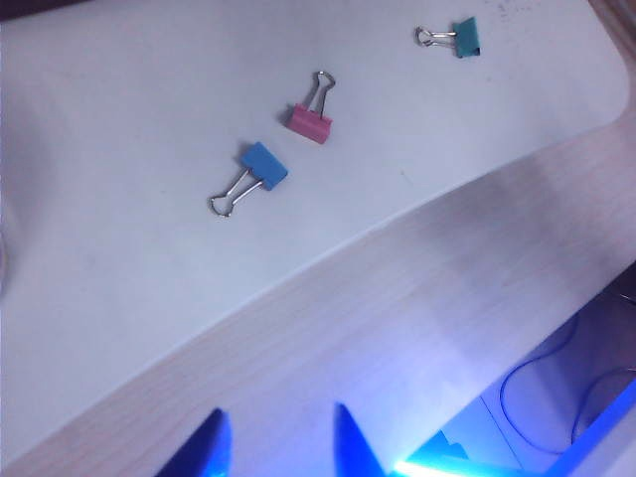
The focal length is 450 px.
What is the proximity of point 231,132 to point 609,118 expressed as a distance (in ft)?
1.026

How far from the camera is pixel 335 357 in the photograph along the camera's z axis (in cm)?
32.0

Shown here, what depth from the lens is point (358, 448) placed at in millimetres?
81

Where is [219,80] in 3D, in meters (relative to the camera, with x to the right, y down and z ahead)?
(-0.064, -0.094, 0.269)

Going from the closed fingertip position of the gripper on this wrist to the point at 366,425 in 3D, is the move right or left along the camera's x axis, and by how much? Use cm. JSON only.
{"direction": "right", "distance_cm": 3.7}

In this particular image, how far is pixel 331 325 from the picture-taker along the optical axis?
0.322 metres

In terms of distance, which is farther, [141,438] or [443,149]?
[443,149]

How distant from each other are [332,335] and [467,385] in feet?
0.382

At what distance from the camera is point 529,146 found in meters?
0.341

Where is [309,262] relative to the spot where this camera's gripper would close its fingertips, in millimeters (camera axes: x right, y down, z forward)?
(-1, -24, 173)

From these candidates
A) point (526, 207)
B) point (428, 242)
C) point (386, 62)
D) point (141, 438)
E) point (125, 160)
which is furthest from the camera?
point (526, 207)

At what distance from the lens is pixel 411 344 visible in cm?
34.2

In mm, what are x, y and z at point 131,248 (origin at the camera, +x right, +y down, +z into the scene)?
(-102, 5, 237)

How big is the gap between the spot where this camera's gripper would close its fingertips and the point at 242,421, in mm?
217

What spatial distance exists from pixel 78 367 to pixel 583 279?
39.7 centimetres

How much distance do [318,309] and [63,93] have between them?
201mm

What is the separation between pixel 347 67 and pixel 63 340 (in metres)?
0.231

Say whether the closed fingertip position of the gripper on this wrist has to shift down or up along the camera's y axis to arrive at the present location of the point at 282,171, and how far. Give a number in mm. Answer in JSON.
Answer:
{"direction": "up", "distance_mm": 78}

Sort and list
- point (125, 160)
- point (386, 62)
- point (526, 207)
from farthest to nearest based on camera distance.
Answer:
point (526, 207), point (386, 62), point (125, 160)

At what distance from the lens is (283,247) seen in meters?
0.264

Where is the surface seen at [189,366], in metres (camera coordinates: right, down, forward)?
(-0.087, 0.080, 0.287)

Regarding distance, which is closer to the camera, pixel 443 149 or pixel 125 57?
pixel 125 57

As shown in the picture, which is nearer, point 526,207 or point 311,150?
point 311,150

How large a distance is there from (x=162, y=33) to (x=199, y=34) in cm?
2.1

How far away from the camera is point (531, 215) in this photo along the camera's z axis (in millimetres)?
400

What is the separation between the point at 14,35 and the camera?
0.236 meters

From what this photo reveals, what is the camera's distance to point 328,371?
31.7cm
